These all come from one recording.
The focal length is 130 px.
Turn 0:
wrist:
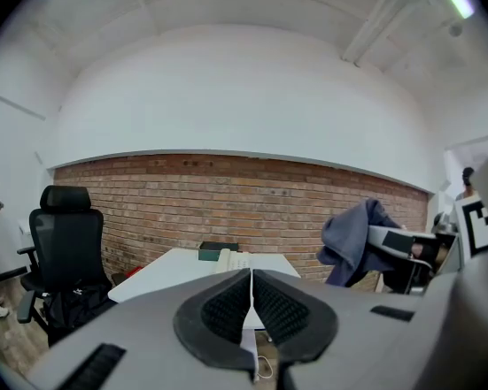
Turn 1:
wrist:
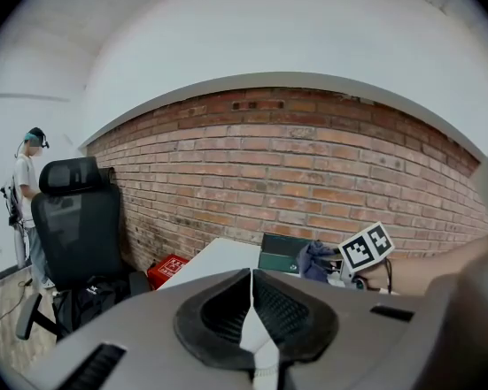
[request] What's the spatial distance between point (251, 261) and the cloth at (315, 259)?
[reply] 26.0 cm.
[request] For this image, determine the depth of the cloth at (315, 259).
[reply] 30.8 cm.
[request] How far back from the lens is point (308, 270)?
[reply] 31.1 cm.
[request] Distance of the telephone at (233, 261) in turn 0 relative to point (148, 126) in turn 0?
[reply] 107.2 cm.
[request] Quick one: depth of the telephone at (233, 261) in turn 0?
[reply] 65.0 cm.
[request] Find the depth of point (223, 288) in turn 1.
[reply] 7.1 cm.
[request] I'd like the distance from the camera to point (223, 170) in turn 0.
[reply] 94.5 cm.
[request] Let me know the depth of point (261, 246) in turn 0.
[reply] 91.1 cm.
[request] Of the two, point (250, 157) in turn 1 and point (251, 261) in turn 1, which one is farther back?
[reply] Point (250, 157) in turn 1.
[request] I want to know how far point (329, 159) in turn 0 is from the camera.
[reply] 81.4 cm.
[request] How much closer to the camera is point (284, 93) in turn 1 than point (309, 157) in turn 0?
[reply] 33.7 cm.
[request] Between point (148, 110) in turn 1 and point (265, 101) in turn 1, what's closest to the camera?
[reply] Point (265, 101) in turn 1.
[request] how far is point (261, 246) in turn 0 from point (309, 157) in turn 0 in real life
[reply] 70.4 cm.
